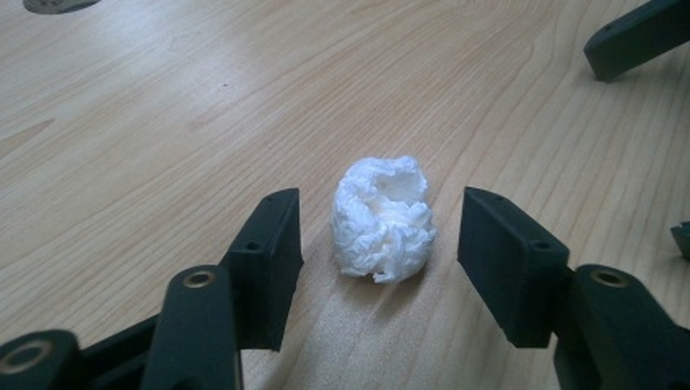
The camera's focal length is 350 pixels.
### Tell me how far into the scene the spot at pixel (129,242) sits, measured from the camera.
12.1 cm

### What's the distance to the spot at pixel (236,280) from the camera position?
6.9 cm

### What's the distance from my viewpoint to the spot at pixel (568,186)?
13.3 cm

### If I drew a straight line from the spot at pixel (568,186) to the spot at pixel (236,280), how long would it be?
12.6 cm

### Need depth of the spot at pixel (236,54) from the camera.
18.2 cm

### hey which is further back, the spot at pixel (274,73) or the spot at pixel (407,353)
The spot at pixel (274,73)

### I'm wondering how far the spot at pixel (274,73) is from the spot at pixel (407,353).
13.7 cm

